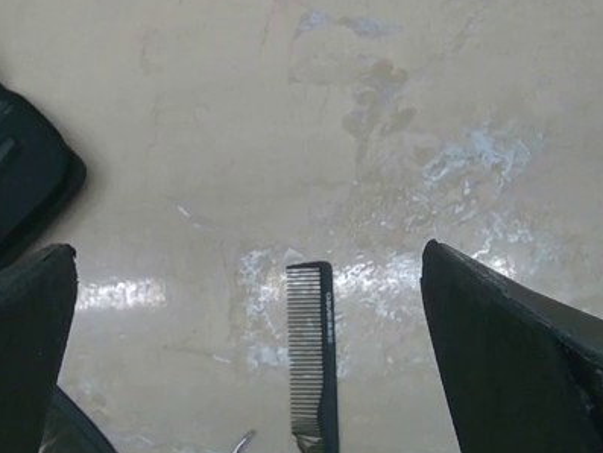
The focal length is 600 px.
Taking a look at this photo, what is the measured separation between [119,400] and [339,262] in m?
0.16

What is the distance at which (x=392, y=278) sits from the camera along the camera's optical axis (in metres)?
0.38

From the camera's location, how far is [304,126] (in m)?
0.40

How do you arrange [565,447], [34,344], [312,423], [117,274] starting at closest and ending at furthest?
[565,447] → [34,344] → [312,423] → [117,274]

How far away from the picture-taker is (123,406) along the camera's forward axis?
374mm

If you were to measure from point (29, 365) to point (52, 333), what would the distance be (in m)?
0.01

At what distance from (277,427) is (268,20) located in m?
0.27

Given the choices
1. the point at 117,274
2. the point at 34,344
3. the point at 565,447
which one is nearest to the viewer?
the point at 565,447

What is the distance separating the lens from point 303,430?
36.4 cm

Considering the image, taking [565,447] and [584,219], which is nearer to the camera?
[565,447]

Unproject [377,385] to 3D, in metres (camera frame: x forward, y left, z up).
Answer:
(0.367, -0.044, -0.094)

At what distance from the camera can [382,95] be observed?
0.40 metres

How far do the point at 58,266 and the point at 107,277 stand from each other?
268mm

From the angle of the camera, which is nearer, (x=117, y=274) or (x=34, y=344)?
(x=34, y=344)

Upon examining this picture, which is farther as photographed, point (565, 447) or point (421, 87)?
point (421, 87)

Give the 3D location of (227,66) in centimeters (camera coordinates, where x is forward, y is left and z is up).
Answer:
(41.3, 5.3, 11.3)

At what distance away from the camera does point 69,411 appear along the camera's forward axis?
1.229 ft

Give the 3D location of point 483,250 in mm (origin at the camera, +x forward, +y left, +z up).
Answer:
(377, -111, -14)

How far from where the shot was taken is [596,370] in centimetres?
7.8

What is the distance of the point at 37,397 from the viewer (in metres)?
0.12

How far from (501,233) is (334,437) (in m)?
0.16

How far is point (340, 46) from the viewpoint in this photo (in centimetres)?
41.0

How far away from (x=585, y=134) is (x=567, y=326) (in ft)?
1.08
